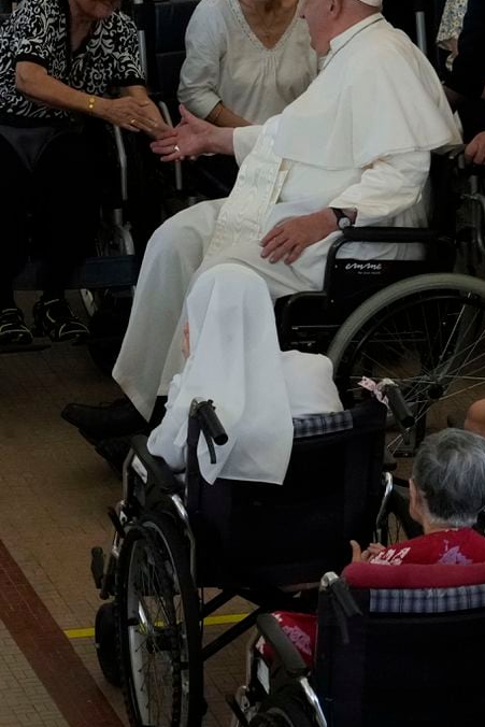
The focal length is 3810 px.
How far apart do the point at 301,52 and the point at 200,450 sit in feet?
10.5

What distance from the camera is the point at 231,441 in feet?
20.2

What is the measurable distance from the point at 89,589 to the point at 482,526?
1375mm

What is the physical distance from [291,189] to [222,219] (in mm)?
213

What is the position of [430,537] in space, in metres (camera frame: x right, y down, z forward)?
(0.28, 0.25, 5.59)

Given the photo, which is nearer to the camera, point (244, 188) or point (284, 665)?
point (284, 665)

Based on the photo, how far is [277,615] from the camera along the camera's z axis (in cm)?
583

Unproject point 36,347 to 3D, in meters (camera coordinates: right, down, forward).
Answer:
(-0.48, -0.04, 8.84)

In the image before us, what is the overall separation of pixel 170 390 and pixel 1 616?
104 cm

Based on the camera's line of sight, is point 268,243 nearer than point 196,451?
No

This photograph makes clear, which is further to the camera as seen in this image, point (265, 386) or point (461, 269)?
point (461, 269)

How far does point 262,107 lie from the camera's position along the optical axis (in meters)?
9.36

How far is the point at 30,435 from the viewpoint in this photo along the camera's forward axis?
29.0ft

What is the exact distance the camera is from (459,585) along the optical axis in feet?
17.5

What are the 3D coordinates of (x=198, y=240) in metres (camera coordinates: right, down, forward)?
(-0.10, -0.27, 8.42)

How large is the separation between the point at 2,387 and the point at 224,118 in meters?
0.85

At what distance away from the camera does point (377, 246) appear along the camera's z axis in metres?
8.05

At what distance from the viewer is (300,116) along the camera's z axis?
8.32 m

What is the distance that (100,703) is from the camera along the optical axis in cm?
702

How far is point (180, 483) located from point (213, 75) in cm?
299

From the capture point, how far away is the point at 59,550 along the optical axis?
26.1 ft
